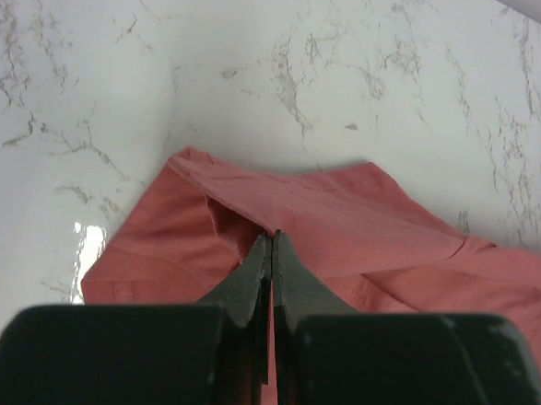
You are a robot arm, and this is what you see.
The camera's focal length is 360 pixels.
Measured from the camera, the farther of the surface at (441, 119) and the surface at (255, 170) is the surface at (441, 119).
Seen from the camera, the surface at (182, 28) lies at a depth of 0.254 m.
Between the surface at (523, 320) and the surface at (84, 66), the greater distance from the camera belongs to the surface at (523, 320).
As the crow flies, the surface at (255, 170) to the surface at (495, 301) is 0.286 m.
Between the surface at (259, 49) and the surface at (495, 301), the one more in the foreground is the surface at (259, 49).
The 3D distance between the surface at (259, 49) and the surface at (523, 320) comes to 0.386 m.
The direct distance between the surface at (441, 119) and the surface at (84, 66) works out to 0.303 m.
